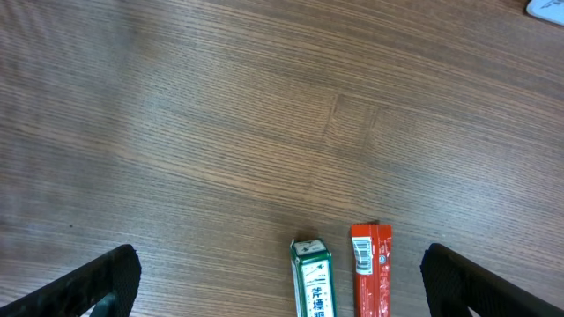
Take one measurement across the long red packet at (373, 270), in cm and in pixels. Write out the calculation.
Actual span ≈ 3.0 cm
Edges: (356, 270), (389, 270)
Apparent span = 389 - 356 = 33 px
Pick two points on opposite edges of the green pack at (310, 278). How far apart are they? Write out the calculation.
Actual span ≈ 3.1 cm
Edges: (293, 280), (332, 277)
Apparent span = √((332 - 293)² + (280 - 277)²) = 39 px
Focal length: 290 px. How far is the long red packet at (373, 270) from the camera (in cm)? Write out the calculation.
Distance = focal length × actual span / apparent span = 290 × 3.0 / 33 = 26.4 cm
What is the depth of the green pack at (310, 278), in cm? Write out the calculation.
Distance = focal length × actual span / apparent span = 290 × 3.1 / 39 = 23.1 cm
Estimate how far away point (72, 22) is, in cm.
21.1
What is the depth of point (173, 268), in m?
0.239
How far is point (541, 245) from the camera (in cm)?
27.4
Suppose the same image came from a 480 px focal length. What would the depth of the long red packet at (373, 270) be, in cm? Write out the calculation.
Distance = focal length × actual span / apparent span = 480 × 3.0 / 33 = 43.6 cm
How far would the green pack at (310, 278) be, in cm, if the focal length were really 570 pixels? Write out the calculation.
Distance = focal length × actual span / apparent span = 570 × 3.1 / 39 = 45.3 cm
